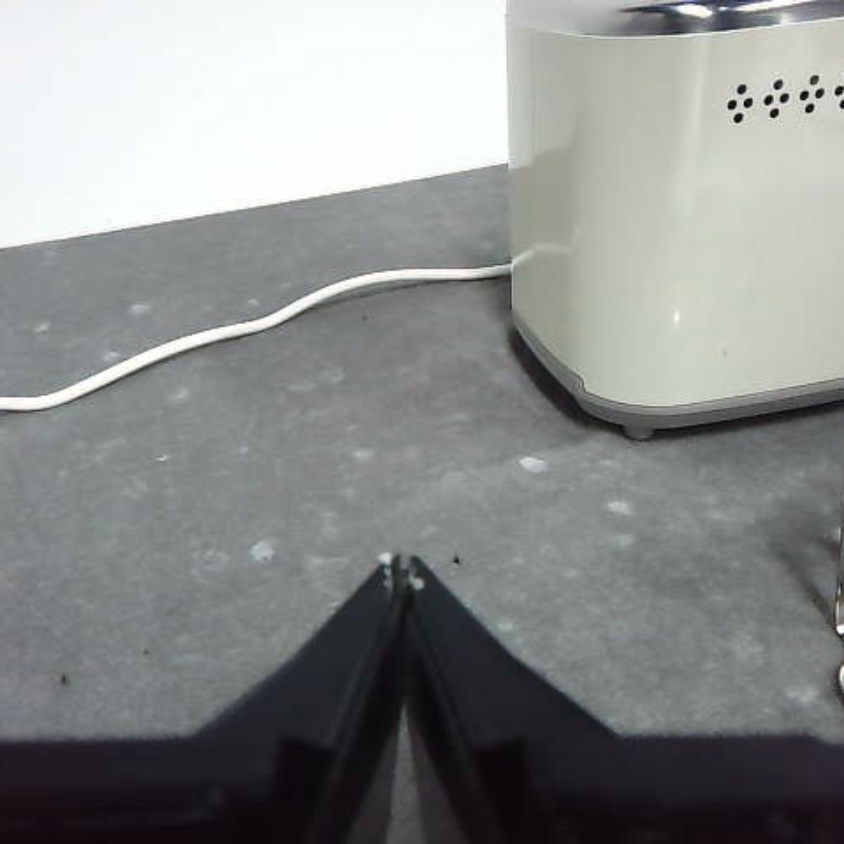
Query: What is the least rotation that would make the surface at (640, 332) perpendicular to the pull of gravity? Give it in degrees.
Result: 90°.
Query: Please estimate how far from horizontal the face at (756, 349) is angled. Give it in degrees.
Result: 87°.
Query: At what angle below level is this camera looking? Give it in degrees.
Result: 32°.
